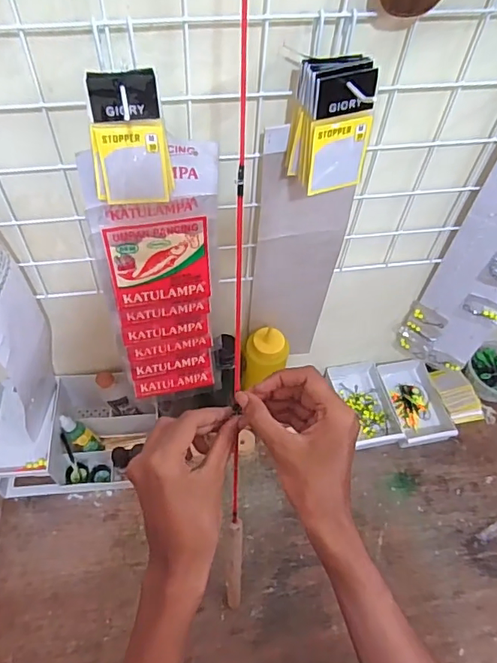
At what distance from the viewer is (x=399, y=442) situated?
0.776m

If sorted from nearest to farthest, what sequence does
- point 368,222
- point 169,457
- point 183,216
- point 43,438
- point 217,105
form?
point 169,457
point 217,105
point 183,216
point 368,222
point 43,438

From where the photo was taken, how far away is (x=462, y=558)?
710mm

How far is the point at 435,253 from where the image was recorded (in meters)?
0.633

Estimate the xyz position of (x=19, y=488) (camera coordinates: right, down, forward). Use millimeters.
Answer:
(-334, 228, 725)

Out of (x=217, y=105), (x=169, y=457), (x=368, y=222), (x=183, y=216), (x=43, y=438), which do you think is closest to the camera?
(x=169, y=457)

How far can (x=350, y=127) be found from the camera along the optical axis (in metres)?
0.390

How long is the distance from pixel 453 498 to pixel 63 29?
75.4cm

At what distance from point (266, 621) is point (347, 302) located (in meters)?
0.546

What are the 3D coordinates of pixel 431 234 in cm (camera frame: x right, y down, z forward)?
(22.2, -11.9, 61.1)

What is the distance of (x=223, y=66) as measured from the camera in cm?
40.0

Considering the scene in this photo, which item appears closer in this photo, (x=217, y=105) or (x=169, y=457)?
(x=169, y=457)

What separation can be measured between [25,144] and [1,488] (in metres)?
0.503

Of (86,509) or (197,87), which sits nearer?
(197,87)

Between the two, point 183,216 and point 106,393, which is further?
point 106,393

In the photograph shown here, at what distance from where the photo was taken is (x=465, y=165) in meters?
0.524

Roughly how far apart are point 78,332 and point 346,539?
18.53 inches

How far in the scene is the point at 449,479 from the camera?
766 mm

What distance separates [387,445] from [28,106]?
2.161 feet

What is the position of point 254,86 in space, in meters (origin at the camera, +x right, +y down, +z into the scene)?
(0.005, -0.203, 0.410)

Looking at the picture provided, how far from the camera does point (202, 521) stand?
37.7 cm

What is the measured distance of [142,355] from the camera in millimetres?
592

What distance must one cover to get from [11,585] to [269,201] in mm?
591
